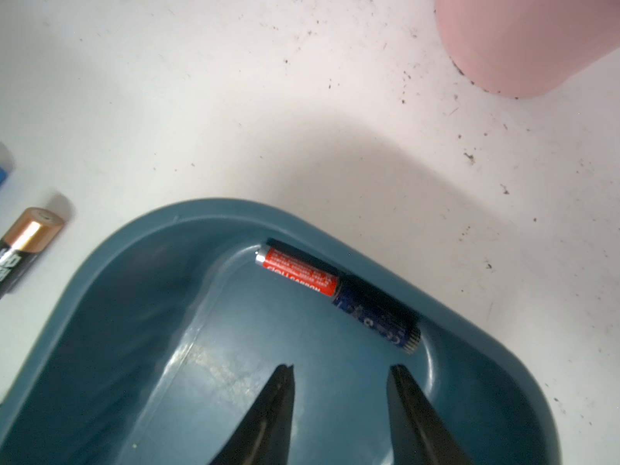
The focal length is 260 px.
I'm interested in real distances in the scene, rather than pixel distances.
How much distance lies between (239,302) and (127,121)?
3.90 inches

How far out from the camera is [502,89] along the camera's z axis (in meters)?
0.126

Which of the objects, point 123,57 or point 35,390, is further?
point 123,57

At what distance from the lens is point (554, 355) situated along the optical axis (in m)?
0.136

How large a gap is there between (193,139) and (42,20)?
0.278 feet

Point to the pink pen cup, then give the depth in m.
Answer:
[546,49], 0.097 m

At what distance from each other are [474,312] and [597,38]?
119 millimetres

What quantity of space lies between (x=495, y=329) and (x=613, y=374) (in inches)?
3.07

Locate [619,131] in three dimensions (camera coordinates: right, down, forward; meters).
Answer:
(0.171, -0.052, 0.128)

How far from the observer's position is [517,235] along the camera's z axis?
0.133 m

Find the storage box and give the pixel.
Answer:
(220, 206)

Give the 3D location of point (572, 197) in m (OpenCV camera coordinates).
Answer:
(0.145, -0.018, 0.131)

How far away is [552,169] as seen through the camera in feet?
0.428

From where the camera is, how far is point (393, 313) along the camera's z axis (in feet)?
0.421

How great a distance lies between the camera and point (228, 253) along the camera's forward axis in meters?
0.135

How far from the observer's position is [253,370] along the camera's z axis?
0.457 feet

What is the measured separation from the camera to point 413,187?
0.437 feet

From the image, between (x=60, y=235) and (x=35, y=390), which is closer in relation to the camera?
(x=35, y=390)
